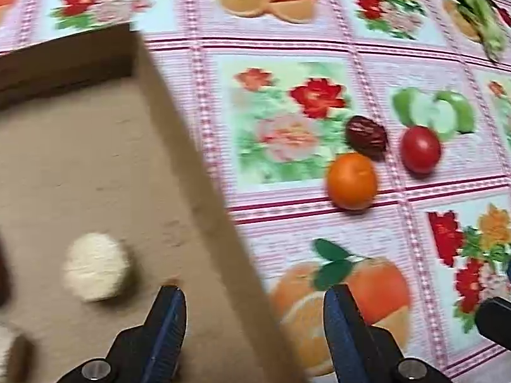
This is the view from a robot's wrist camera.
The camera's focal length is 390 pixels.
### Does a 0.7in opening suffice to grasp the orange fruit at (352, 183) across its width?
No

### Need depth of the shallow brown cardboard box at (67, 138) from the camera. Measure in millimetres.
205mm

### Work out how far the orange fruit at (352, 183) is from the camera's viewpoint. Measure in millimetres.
219mm

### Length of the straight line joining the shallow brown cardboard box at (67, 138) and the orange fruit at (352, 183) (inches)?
6.5in

